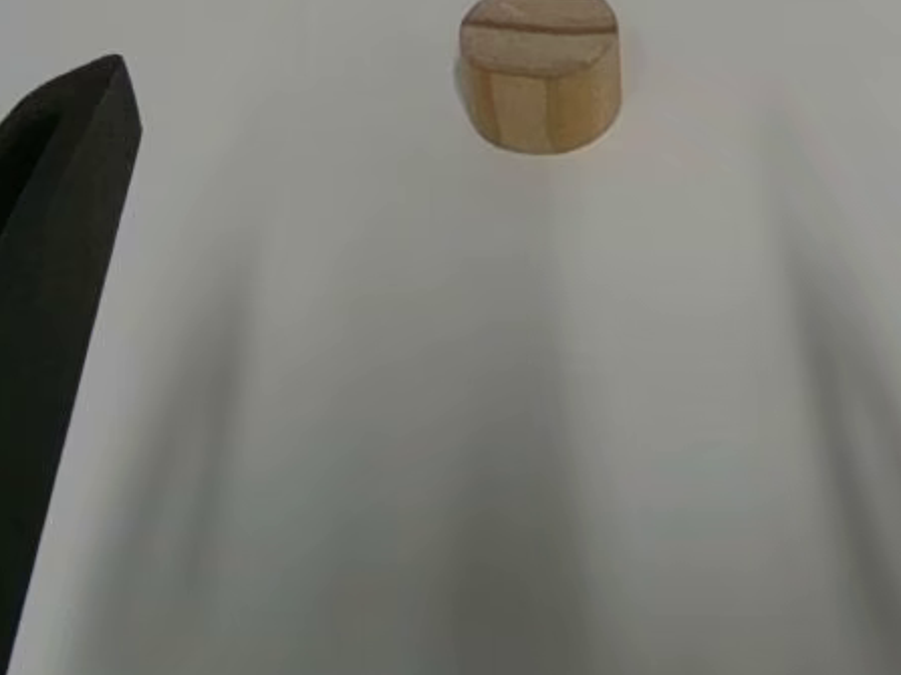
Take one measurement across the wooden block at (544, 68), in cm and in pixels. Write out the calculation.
True size: about 3.1 cm
Edges: (460, 68), (619, 68)
Apparent size = 619 - 460 = 159 px
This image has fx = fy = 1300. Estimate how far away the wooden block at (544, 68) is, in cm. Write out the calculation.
Depth = focal length * true size / apparent size = 1300 * 3.1 / 159 = 25.3 cm
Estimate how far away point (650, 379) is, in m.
0.221
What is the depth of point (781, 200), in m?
0.249
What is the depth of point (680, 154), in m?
0.261
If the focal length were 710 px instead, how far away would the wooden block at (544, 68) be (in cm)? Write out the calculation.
Depth = focal length * true size / apparent size = 710 * 3.1 / 159 = 13.8 cm
